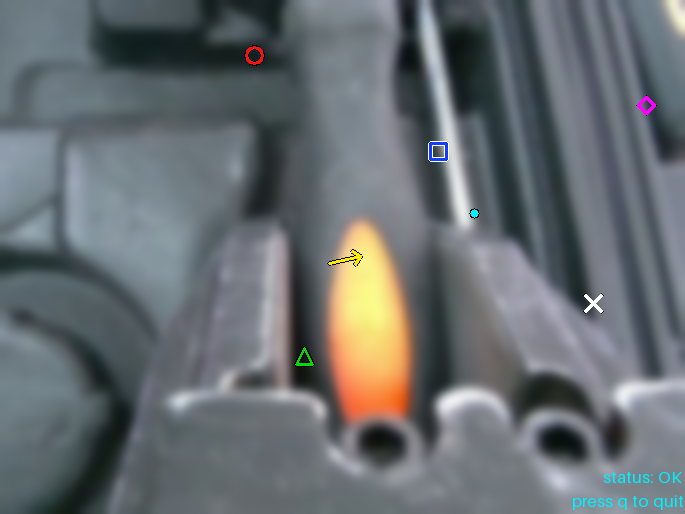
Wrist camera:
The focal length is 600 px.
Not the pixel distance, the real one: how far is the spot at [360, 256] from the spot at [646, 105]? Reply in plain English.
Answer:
Just about 8.6 centimeters.
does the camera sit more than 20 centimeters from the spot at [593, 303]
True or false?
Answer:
false
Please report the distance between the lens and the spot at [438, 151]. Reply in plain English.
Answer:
I'd estimate 12.3 centimeters.
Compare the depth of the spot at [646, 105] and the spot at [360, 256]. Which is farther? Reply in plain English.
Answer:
It's the spot at [646, 105].
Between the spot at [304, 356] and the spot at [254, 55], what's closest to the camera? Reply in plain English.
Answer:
The spot at [304, 356] is in front.
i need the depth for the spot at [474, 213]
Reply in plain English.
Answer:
12.3 centimeters, roughly.
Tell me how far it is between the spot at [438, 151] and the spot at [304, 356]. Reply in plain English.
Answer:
Straight line: 6.0 centimeters.
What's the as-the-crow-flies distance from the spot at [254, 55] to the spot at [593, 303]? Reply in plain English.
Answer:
Around 8.1 centimeters, point to point.
